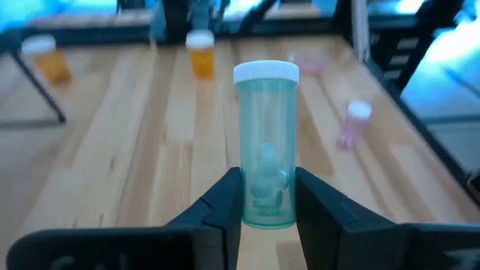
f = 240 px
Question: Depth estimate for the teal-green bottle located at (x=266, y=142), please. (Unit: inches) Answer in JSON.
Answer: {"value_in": 4}

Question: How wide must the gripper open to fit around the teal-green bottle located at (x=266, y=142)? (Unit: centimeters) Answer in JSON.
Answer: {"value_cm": 2}

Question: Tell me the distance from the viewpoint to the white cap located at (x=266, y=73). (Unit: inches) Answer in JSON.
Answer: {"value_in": 4}

